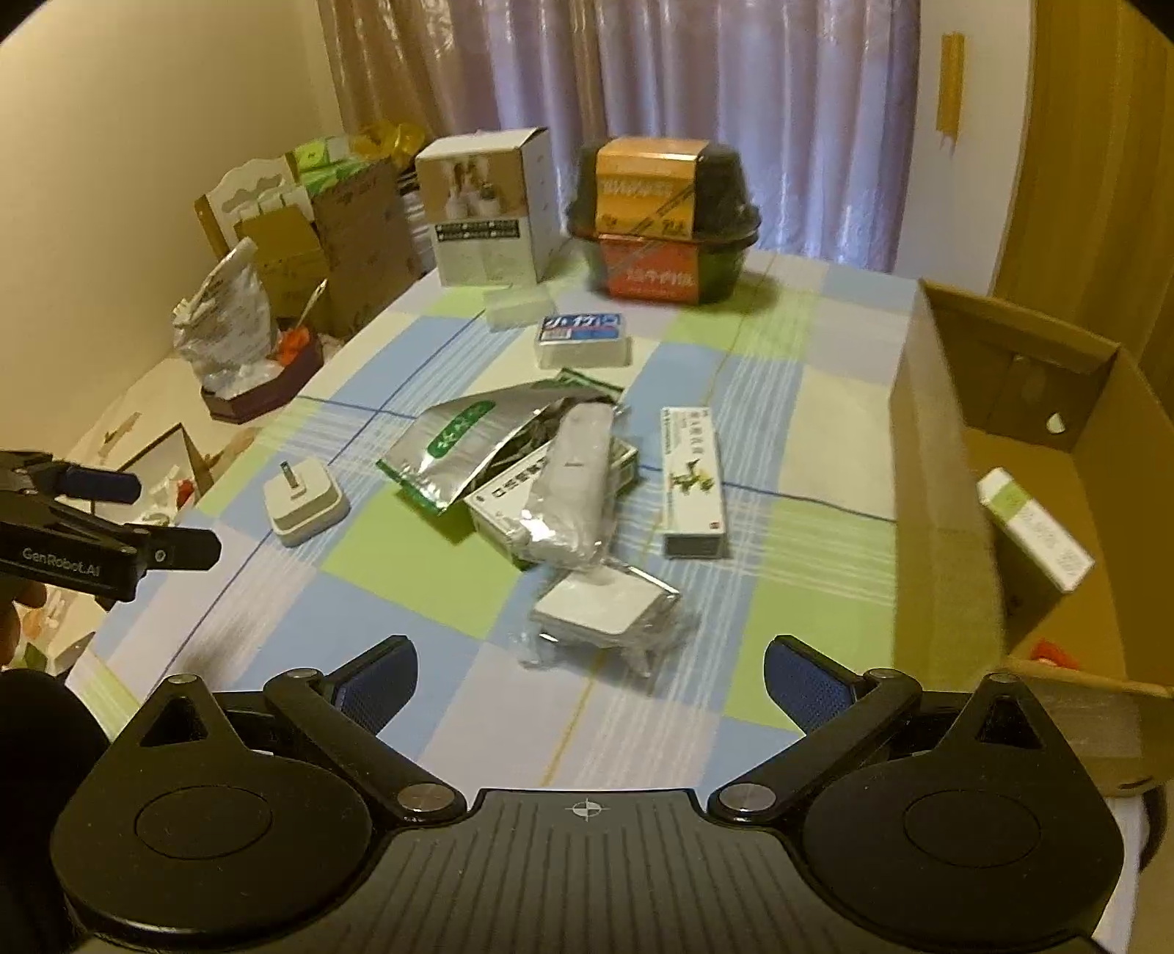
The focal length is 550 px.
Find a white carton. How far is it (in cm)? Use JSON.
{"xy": [695, 514], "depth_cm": 34.2}
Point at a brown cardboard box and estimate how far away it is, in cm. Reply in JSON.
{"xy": [1021, 369], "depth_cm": 34.5}
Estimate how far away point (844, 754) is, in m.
0.064
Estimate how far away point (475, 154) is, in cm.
50.7
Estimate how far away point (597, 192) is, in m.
0.490
